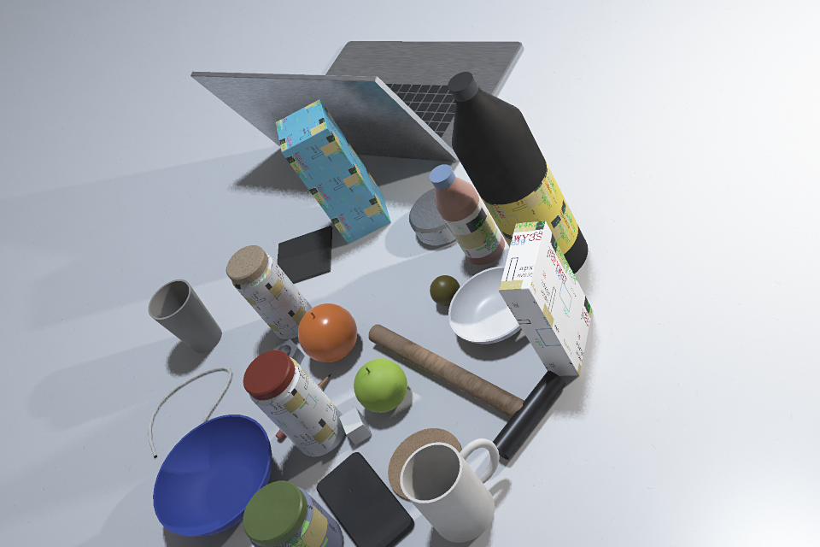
<question>what depth is the phone at x=365, y=504 at
A) 1.33 meters B) 2.30 meters</question>
<answer>A</answer>
<question>Work out how far the laptop at x=370, y=98 is from the camera's viewpoint.
A) 0.95 meters B) 0.58 meters C) 0.36 meters D) 1.54 meters</question>
<answer>D</answer>
<question>What's the distance from my viewpoint to the block at x=355, y=426?
A) 1.39 meters B) 2.16 meters</question>
<answer>A</answer>
